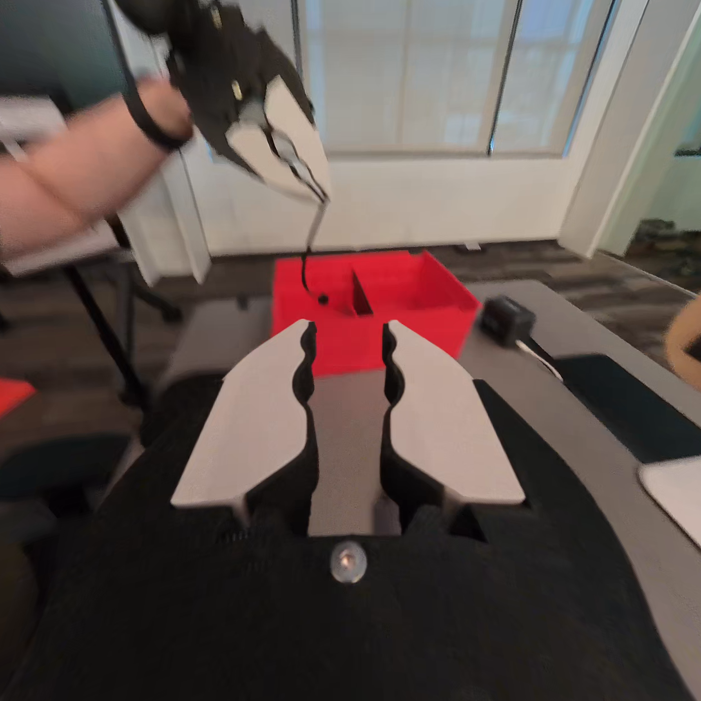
The depth of the dark mat at (629, 405) is forty-two centimetres.
Between the red bin at (425, 287) and point (647, 394), the one more in the foreground is point (647, 394).
The picture puts point (237, 203) at a depth of two hundred fifty centimetres.
Taking depth into account, the red bin at (425, 287) and the dark mat at (629, 405) are thirty-five centimetres apart.
From the lens, point (473, 255) is about two hundred eighty-five centimetres away.
From the look of it, point (611, 238) is two hundred eighty-nine centimetres from the camera.
Point (53, 430) appears at a camera distance of one hundred thirty-one centimetres.
